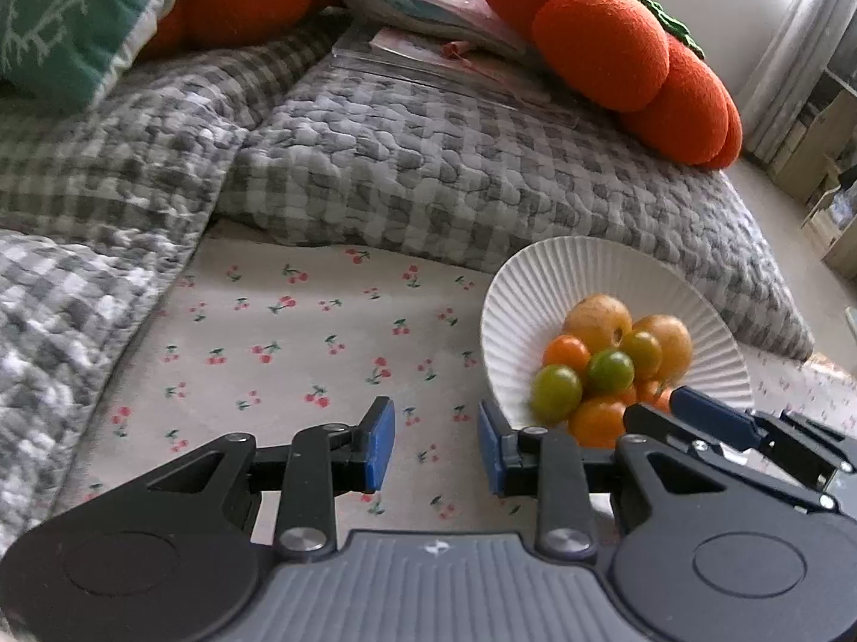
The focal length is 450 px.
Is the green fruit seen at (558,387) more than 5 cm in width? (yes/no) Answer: No.
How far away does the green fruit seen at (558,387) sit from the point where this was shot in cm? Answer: 22.8 cm.
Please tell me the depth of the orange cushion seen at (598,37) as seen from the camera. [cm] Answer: 31.0 cm.
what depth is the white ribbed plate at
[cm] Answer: 29.4 cm.
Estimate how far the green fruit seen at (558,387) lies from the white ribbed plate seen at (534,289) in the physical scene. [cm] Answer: 8.5 cm.
